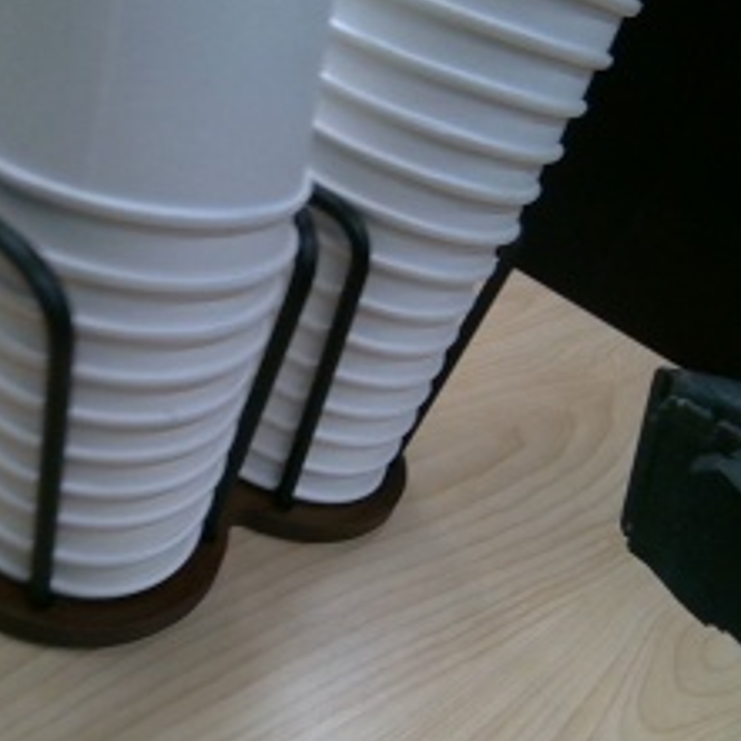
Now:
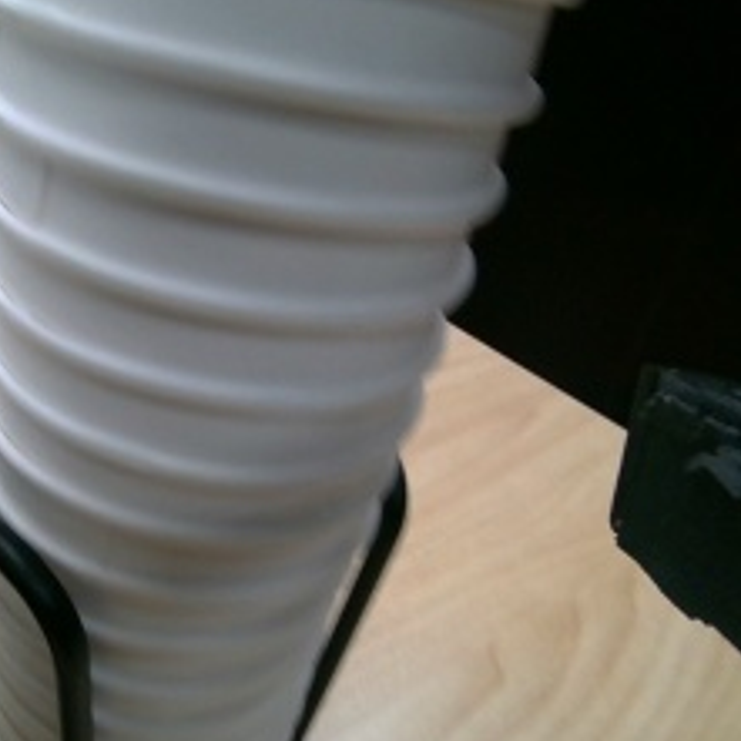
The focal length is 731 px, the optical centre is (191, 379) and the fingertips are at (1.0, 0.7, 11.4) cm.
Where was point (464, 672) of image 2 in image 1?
[497, 438]
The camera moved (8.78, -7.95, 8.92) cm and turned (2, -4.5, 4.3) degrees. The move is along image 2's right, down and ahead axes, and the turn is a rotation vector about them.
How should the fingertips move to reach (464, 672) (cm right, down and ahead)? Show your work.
Same point in image 1: (497, 438)
Lens distortion: small
Corrected for the turn = (497, 438) rotated by (-2, 4.5, -4.3) degrees = (573, 440)
Shift in y = 440 - 672 = -232 px
Pixels from centre = 440 - 379 = 61 px
Depth = (focal length * move down - pixels from centre * move ahead) / shift = (731 * (-7.95) - 61 * 8.92) / (-232) = (-5811.45 - 544.12) / (-232) = -6355.57 / (-232) = 27.4 cm
Right of the camera = (x - centre x) * depth / focal length = (464 - 191) * 27.4 / 731 = 10.2 cm
Down from the camera = (y - centre y) * depth / focal length = (672 - 379) * 27.4 / 731 = 11.0 cm
From the fingertips = (right, down, depth) - fingertips = (10.2, 11.0, 27.4) - (1.0, 0.7, 11.4) = (9.2, 10.3, 16.0) cm
Between the fingers? no
